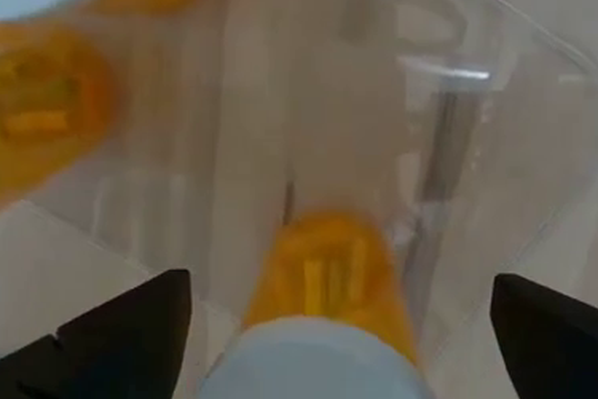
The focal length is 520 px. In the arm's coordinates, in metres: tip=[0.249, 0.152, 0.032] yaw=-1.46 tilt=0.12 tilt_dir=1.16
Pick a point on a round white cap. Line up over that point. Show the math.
Round white cap: at (318, 374)
Spot straight below the gripper: (353, 301)
Gap right in the image ≈ -0.005 m
Gap up in the image ≈ 0.000 m
Image right, in the arm's axes = (cos(yaw), sin(yaw)) = (cos(-1.46), sin(-1.46)) = (0.111, -0.994)
Image up, in the arm's axes = (-sin(yaw), cos(yaw)) = (0.994, 0.111)
Move = gap right × image right + gap up × image up = -0.005 × (0.111, -0.994) + 0.000 × (0.994, 0.111) = (-0.001, 0.005) m
Target = tip + move = (0.249, 0.152) + (-0.001, 0.005) = (0.248, 0.157) m
Length of the move = √((-0.001)² + 0.005²) = 0.005 m
Lined up already (within 0.02 m)? 0.005 < 0.02, so yes
